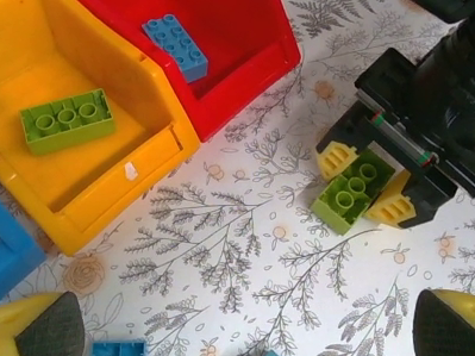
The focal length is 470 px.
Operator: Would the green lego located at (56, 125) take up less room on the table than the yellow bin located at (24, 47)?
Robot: yes
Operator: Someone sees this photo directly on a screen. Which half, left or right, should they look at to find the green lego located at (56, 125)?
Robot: left
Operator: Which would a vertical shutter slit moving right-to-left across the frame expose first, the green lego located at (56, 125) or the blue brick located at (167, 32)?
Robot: the blue brick
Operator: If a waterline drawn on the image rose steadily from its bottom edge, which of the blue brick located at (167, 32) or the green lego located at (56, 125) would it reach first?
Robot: the green lego
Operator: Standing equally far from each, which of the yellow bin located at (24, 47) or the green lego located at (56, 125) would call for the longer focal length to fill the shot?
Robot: the green lego
